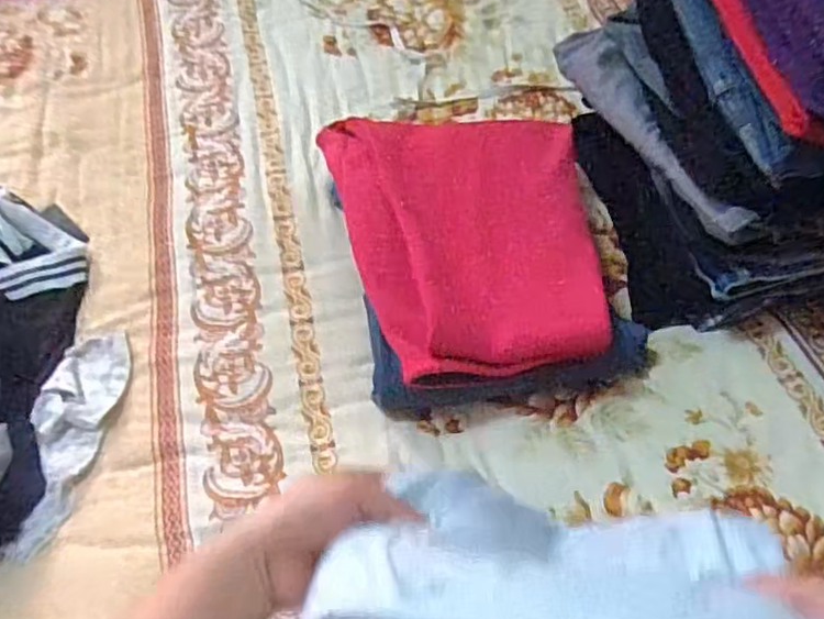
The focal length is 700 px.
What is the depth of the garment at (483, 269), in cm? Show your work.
Edge pixels: (319, 132), (609, 346)
Real size ≈ 36.3 cm
Apparent size = √((609 − 319)² + (346 − 132)²) = 360 px
Depth = focal length × real size ÷ apparent size = 700 × 36.3 ÷ 360 = 70.6 cm
